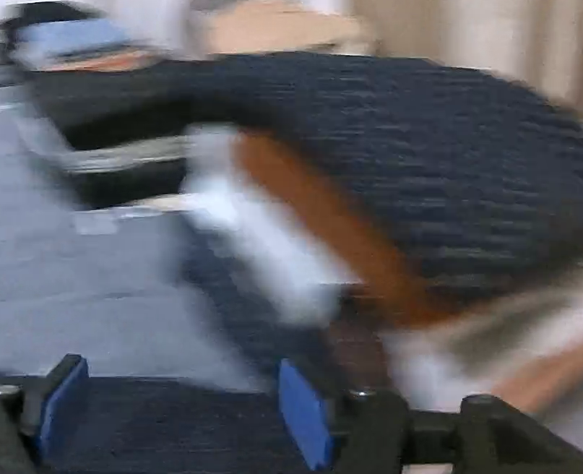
am i right that the surface at 448,371 is further from camera than the surface at 173,386
no
What's the camera's distance to the surface at 166,108? I need it in inches. Reply in plain English.
The estimated depth of the surface at 166,108 from the camera is 24.7 inches.
What's the z-distance of the surface at 187,117 from the camera? I need it in inches. Reply in plain English.
The camera is separated from the surface at 187,117 by 25.4 inches.
Tell me which of the surface at 0,319 and the surface at 150,10 sits nearer to the lens. Reply in plain English.
From the camera's viewpoint, the closer of the surface at 0,319 and the surface at 150,10 is the surface at 0,319.
Depth of the surface at 404,76 from the viewer? I need it in inches. Reply in plain English.
The range from the camera to the surface at 404,76 is 12.2 inches.
